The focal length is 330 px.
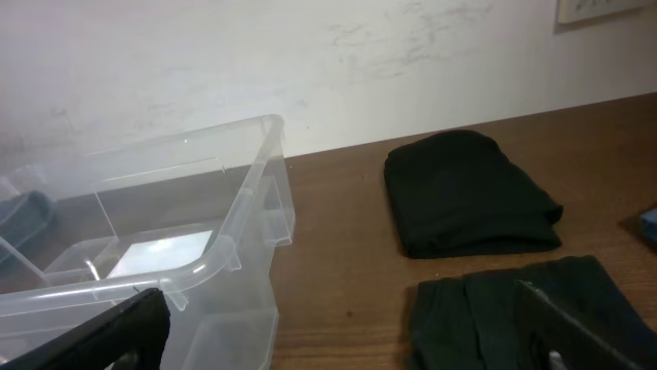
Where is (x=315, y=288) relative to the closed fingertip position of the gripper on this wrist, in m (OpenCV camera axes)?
(-0.010, 0.071, 0.242)

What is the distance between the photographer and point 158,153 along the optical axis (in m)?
0.44

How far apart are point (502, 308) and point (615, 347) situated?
0.21 metres

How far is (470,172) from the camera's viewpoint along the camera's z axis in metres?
0.39

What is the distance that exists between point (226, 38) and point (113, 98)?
24.7cm

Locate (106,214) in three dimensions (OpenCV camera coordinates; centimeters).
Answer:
(-32.3, 4.5, 48.7)

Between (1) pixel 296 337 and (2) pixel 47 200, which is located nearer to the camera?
(1) pixel 296 337

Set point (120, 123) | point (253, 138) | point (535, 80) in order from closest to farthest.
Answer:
point (253, 138) < point (535, 80) < point (120, 123)

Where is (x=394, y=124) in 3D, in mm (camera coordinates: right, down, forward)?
(125, -106, 602)

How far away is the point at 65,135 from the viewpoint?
25.45 inches

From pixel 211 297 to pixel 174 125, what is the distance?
0.49 metres

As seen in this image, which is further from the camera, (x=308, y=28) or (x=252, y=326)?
(x=308, y=28)

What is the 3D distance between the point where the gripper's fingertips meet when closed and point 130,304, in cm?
4.9

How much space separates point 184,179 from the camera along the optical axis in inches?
17.96

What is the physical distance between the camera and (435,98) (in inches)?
22.67

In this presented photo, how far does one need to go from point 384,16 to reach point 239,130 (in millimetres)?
297

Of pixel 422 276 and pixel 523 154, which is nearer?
pixel 422 276

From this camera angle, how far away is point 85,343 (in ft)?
0.21

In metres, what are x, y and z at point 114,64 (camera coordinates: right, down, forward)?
(-0.368, -0.208, 0.575)

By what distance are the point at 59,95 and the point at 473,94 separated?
74.7 centimetres

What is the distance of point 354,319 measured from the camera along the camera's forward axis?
29.6 cm

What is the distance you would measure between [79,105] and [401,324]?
2.216ft

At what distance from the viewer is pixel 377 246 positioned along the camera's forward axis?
37.2 cm

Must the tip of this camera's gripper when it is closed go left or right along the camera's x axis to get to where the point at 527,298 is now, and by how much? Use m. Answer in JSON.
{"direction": "right", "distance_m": 0.052}

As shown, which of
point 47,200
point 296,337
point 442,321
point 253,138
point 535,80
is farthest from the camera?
point 535,80

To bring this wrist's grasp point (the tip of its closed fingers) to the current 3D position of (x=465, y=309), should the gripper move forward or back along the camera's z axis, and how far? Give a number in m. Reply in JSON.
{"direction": "forward", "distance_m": 0.159}

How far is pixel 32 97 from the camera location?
2.013 ft
